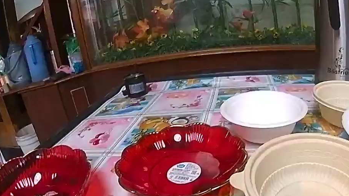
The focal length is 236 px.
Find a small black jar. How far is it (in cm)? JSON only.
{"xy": [134, 84], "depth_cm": 60.8}
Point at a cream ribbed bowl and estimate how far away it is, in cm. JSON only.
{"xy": [314, 185], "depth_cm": 22.8}
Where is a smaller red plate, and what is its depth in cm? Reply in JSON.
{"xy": [181, 162], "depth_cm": 31.4}
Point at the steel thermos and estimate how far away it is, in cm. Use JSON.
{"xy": [335, 21], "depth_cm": 36.4}
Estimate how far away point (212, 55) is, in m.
1.261
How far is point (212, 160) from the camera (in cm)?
30.5
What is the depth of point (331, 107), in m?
0.300
